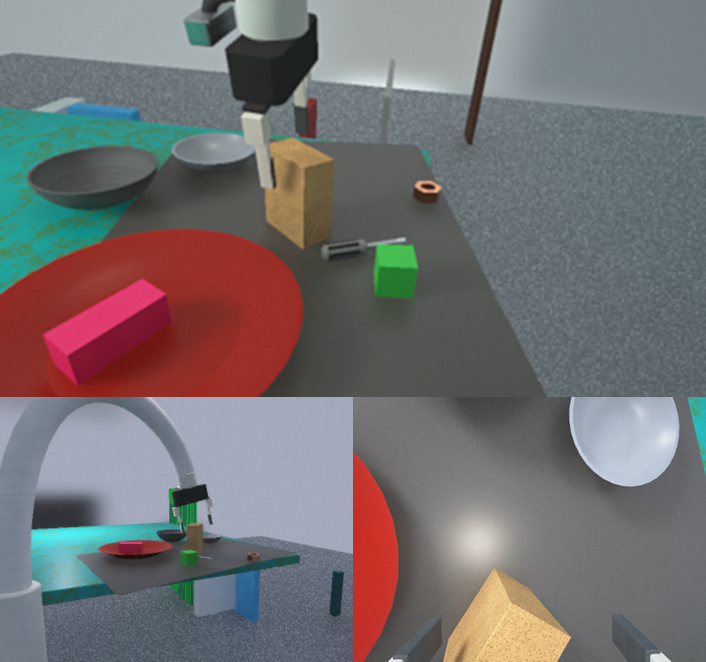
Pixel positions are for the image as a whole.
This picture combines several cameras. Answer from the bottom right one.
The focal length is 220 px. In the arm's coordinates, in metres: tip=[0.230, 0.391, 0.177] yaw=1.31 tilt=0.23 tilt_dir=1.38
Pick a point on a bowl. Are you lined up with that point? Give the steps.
Bowl: at (625, 436)
Where the gripper would land: (507, 589)
Error right in the image ≈ 0.125 m
Error up in the image ≈ 0.151 m
Image right, in the arm's axes = (cos(yaw), sin(yaw)) = (cos(1.31), sin(1.31)) = (0.258, 0.966)
Image up, in the arm's axes = (-sin(yaw), cos(yaw)) = (-0.966, 0.258)
Move = error right × image right + error up × image up = 0.125 × (0.258, 0.966) + 0.151 × (-0.966, 0.258) = (-0.114, 0.160) m
Goal = tip + move = (0.230, 0.391) + (-0.114, 0.160) = (0.116, 0.551) m
Distance to move = √((-0.114)² + 0.160²) = 0.196 m
Lined up (within 0.02 m)? 0.196 ≥ 0.02, so no
